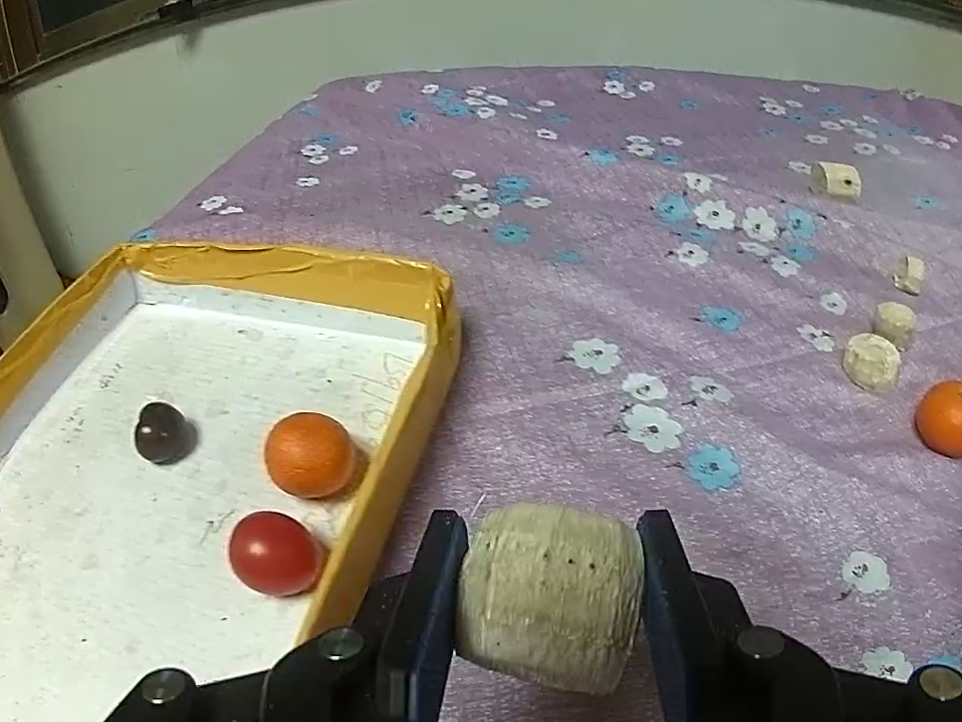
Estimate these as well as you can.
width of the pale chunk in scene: 31 millimeters
